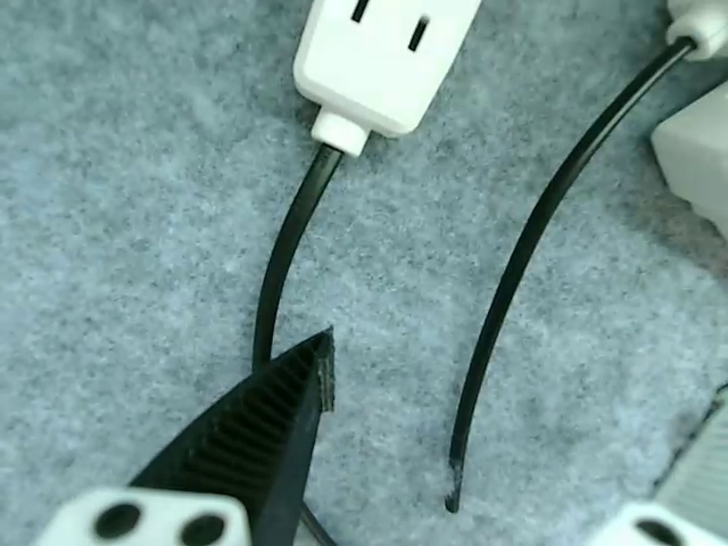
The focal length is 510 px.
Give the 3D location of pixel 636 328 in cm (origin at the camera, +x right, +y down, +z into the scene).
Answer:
(7.3, 1.5, 13.8)

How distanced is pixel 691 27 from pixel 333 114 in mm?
76

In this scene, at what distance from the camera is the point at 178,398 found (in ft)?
0.431

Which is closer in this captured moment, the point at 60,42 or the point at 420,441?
the point at 60,42

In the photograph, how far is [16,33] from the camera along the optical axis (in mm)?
111

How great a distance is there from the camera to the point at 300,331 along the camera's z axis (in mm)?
130

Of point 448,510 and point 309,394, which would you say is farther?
point 448,510

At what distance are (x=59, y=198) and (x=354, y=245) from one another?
6.9 cm

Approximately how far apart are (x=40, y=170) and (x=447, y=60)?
0.093 m

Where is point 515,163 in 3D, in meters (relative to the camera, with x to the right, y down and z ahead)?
(0.037, -0.027, 0.125)

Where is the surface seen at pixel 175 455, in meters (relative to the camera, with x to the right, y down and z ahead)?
(-0.032, 0.031, 0.087)

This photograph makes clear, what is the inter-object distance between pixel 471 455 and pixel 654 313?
6.2 cm

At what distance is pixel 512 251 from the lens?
0.121 metres

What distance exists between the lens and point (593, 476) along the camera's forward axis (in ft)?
0.479

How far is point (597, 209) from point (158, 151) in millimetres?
108

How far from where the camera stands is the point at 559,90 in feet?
0.402

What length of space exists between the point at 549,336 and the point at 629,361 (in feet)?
0.080

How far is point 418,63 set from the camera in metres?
0.099

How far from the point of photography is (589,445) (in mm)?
144

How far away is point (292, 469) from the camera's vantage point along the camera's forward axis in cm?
9.8
